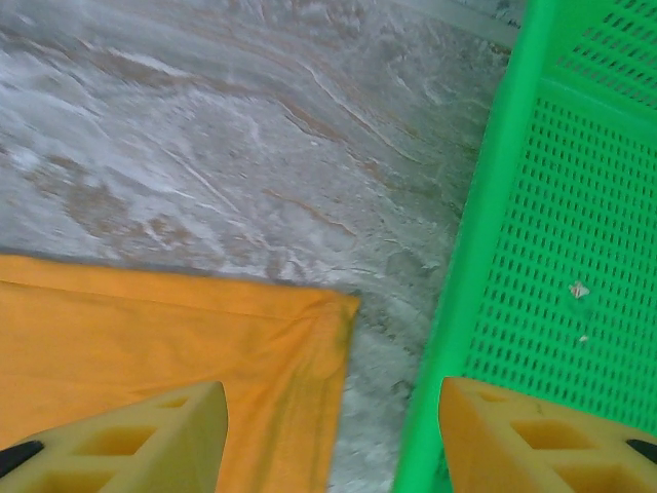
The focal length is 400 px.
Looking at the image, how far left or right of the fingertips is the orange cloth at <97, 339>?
Left by 0.130 metres

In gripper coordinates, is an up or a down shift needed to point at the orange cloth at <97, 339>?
Down

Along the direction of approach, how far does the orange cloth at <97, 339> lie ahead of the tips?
0.109 metres

